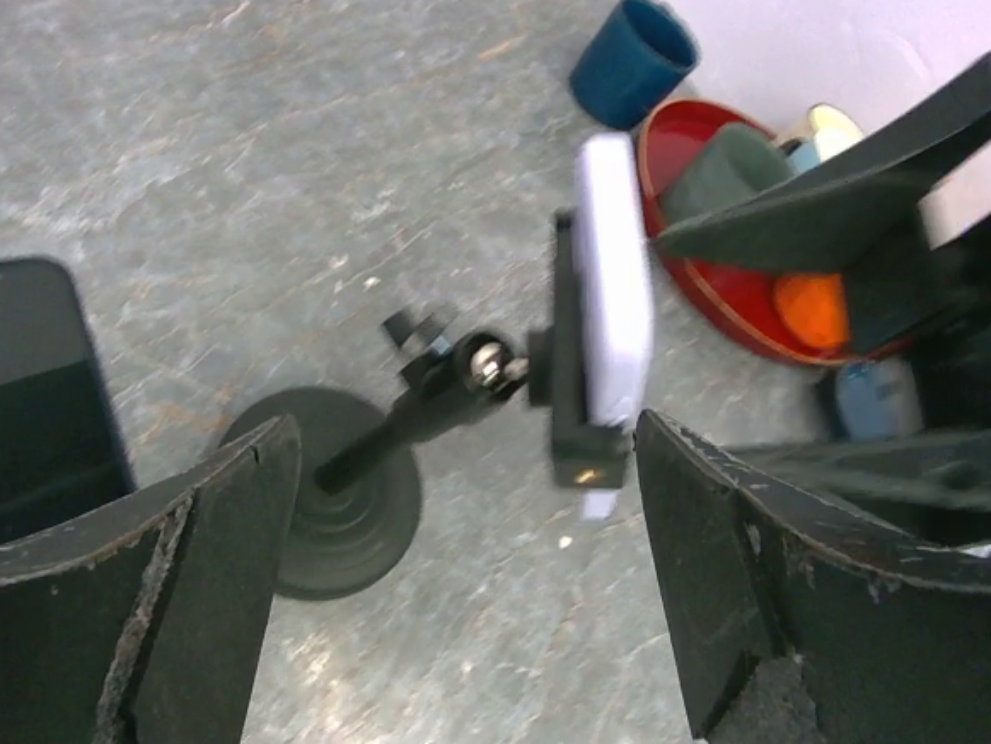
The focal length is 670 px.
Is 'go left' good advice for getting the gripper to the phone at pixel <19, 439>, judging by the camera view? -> yes
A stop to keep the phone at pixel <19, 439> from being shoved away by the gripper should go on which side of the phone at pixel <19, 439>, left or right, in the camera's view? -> left
